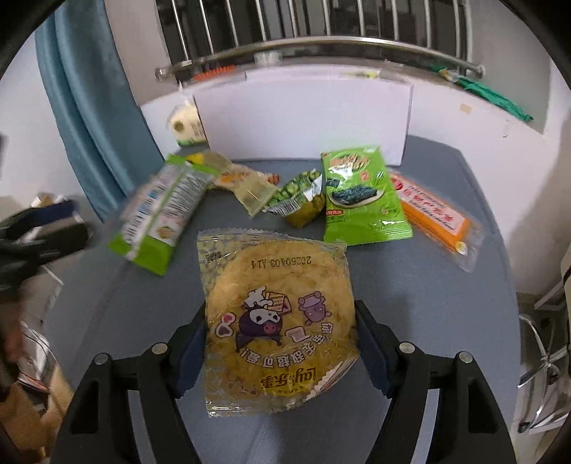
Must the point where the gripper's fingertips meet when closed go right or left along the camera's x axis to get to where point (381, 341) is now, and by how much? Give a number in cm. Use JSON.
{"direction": "right", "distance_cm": 3.7}

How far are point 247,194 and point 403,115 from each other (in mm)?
213

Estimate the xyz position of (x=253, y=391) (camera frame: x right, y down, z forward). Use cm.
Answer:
(-1.2, 6.1, 7.8)

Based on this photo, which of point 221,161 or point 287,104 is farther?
point 221,161

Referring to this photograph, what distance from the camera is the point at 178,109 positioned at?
14.11 inches

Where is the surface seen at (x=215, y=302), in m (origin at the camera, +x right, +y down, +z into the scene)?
(-0.030, 0.025, 0.094)

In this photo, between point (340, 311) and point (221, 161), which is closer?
point (340, 311)

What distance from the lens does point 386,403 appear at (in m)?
0.104

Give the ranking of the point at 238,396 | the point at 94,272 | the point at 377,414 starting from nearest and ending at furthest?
the point at 238,396, the point at 377,414, the point at 94,272

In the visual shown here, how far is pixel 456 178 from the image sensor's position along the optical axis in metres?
0.234

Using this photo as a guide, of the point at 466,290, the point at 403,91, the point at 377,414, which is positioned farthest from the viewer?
the point at 403,91

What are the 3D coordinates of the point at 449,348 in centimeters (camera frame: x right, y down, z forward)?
(12.7, 7.6, 11.6)

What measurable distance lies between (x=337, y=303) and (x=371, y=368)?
3.4cm

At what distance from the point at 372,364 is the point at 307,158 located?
276 mm

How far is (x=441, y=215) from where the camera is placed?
17.8 cm

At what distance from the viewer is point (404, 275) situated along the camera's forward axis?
16.2 centimetres

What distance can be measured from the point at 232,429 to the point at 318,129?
0.319 metres

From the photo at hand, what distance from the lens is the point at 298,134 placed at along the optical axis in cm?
26.3

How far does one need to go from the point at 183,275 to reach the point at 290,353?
0.145 metres

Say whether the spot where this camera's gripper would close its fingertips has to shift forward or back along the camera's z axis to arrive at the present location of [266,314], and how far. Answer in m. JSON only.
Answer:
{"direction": "back", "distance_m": 0.038}

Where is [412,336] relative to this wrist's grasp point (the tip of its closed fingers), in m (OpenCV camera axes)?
(0.094, 0.029, 0.001)

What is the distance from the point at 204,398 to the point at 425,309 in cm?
17.8

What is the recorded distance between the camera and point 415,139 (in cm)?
31.7

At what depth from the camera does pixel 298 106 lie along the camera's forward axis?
23.1 cm

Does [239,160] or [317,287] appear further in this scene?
[239,160]

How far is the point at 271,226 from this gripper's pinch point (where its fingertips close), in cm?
10.4

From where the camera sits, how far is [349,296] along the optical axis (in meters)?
0.097
